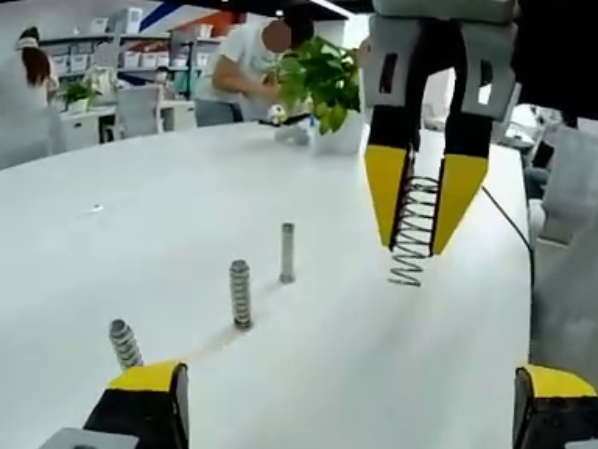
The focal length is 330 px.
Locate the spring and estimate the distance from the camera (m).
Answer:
(408, 228), 0.146 m

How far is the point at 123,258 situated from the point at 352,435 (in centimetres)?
30.1

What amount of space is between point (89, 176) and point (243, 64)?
3.542 ft

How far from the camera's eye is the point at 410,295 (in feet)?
0.986

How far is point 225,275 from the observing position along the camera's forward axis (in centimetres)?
32.4

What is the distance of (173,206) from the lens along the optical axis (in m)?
0.485

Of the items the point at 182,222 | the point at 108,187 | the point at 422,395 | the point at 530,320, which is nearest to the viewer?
the point at 422,395

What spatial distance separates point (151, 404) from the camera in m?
0.078

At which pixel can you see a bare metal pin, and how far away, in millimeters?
(285, 253), 308 millimeters

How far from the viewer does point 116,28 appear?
383.7 cm

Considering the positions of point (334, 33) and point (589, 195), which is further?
point (334, 33)

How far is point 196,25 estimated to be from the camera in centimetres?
458.5

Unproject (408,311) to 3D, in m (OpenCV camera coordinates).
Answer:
(0.097, 0.079, 0.278)

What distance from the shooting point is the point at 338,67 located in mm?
759

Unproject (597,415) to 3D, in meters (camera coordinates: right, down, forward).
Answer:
(0.077, 0.054, 0.049)

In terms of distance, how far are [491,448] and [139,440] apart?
194 millimetres

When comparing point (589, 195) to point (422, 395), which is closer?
point (422, 395)

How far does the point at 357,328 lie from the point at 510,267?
23.8 centimetres

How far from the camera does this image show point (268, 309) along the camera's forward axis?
0.278 metres
